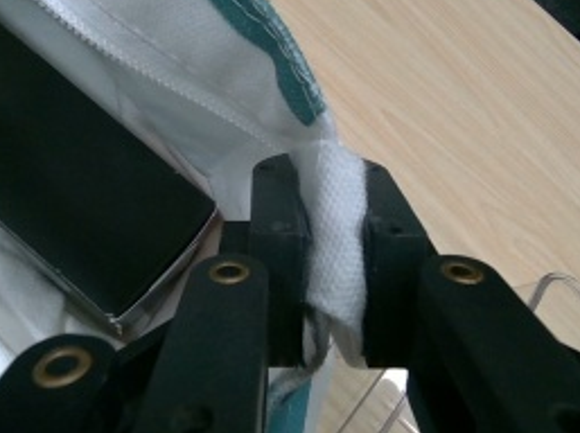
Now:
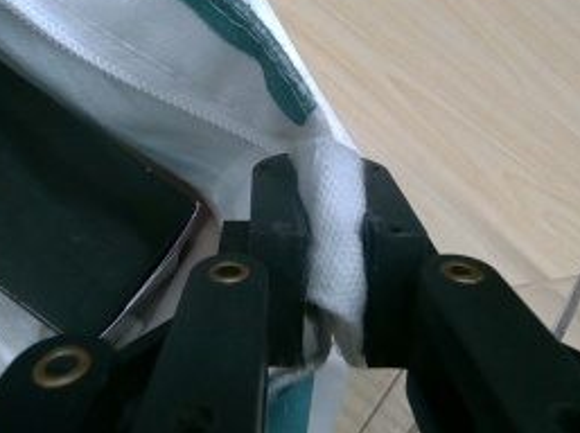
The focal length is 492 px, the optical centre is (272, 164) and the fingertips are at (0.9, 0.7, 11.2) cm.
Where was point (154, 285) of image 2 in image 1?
[167, 279]
